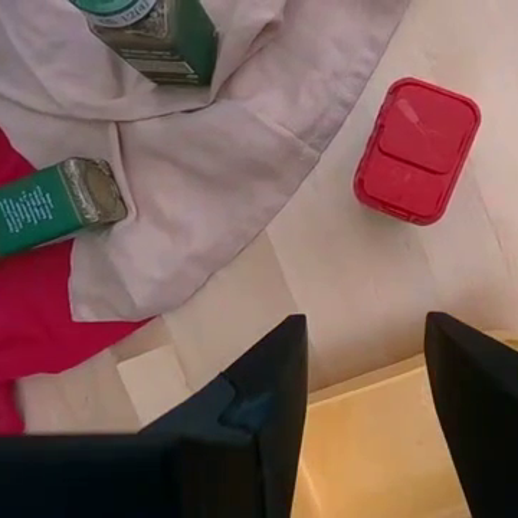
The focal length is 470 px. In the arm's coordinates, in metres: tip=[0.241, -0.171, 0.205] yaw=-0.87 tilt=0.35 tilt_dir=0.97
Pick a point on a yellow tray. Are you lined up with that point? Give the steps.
Yellow tray: pixel (438, 461)
Where the gripper would land: (366, 280)
Offset right in the picture ≈ 0.052 m
Offset up in the picture ≈ -0.129 m
Picture right, in the arm's axes = (cos(yaw), sin(yaw)) = (cos(-0.87), sin(-0.87)) = (0.645, -0.764)
Picture up, in the arm's axes = (-sin(yaw), cos(yaw)) = (0.764, 0.645)
Move = offset right · picture right + offset up · picture up = 0.052 · (0.645, -0.764) + (-0.129) · (0.764, 0.645) = (-0.065, -0.123) m
New position = tip + move = (0.241, -0.171) + (-0.065, -0.123) = (0.176, -0.294) m
Length of the move = √((-0.065)² + (-0.123)²) = 0.139 m
Lined up (within 0.02 m)? 0.139 ≥ 0.02, so no
